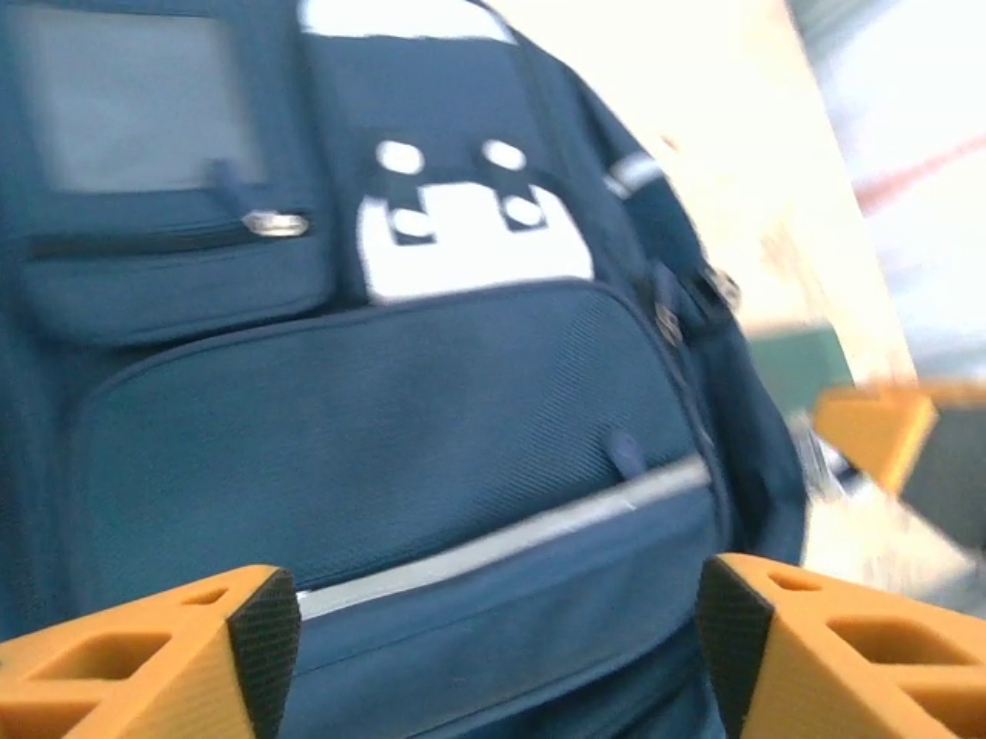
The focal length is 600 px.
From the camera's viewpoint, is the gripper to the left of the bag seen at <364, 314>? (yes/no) no
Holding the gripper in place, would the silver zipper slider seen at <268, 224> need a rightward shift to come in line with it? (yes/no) yes
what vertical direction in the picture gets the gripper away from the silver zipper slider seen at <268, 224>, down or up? down
